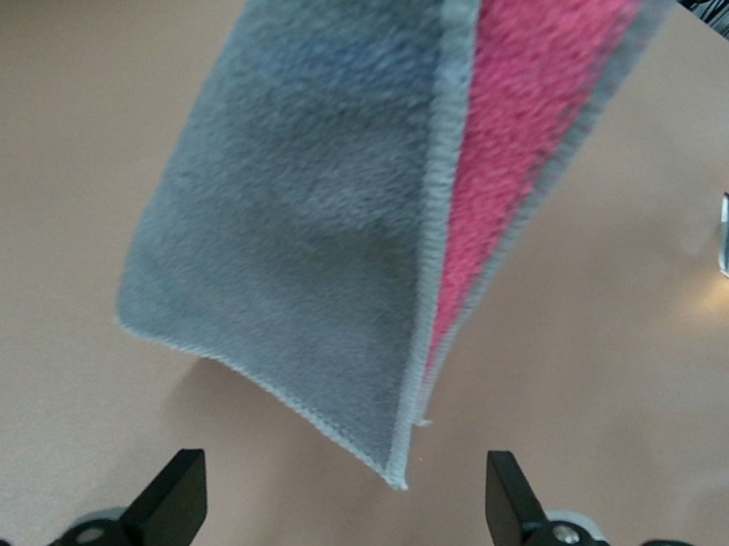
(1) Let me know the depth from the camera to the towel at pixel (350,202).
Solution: Looks like 121 millimeters.
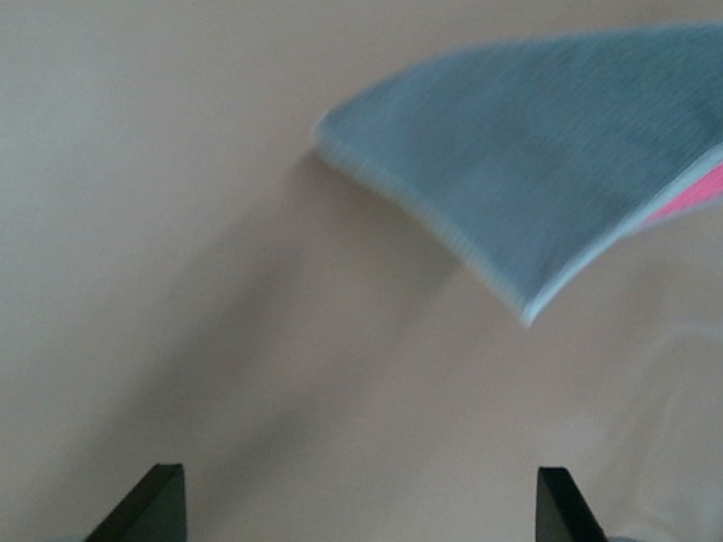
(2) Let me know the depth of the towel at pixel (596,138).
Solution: Looks like 268 millimeters.
